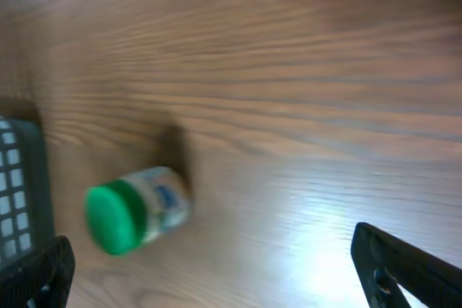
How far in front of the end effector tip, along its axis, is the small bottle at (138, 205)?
Around 12.1cm to go.
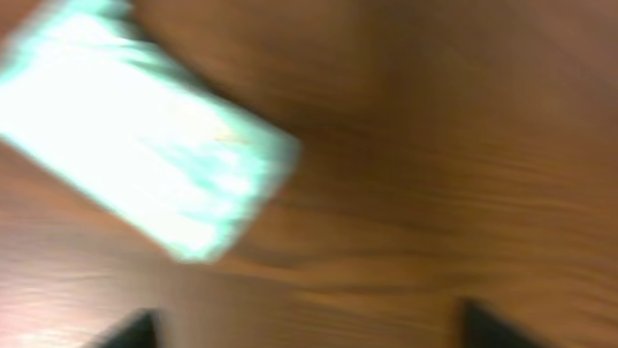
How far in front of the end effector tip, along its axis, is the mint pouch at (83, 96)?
Around 12.9cm to go.
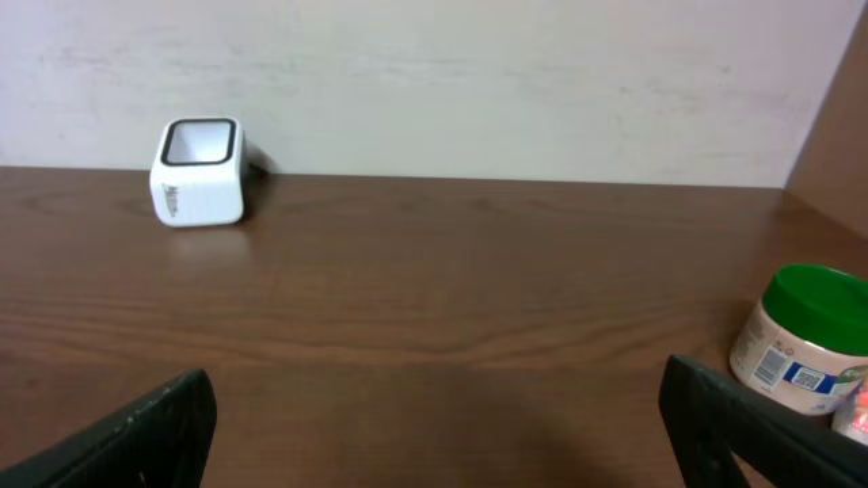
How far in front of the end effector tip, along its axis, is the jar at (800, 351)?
Around 14.7cm to go.
